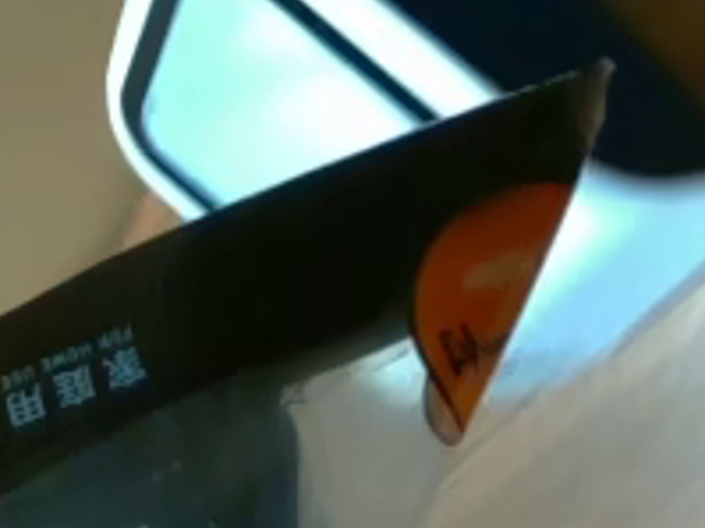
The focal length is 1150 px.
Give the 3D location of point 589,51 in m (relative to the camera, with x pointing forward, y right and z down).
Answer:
(0.239, 0.049, -0.044)

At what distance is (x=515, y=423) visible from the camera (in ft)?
1.10

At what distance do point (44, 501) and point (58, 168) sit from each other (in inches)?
14.55

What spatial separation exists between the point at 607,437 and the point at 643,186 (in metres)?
0.11

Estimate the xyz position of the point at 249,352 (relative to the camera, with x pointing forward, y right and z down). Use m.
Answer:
(0.080, -0.007, 0.006)

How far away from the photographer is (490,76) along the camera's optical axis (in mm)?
215

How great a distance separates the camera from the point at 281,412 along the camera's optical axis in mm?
80

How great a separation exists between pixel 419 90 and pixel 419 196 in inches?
5.51

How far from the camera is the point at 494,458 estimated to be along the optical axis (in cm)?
34.6

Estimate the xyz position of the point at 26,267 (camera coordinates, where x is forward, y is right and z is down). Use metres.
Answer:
(0.494, -0.142, 0.001)

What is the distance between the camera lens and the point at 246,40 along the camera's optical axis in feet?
0.77

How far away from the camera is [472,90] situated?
0.21 meters

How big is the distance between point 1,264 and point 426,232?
0.43 m

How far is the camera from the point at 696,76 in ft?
0.83

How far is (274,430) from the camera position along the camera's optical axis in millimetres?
80

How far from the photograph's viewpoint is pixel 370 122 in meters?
0.23

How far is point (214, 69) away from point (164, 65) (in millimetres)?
15
